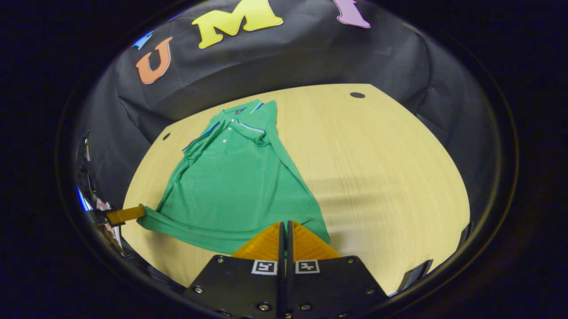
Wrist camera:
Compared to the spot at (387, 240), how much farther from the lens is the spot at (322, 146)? 141 millimeters.
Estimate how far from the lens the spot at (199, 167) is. 303 millimeters.
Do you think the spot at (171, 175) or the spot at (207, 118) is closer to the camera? The spot at (171, 175).
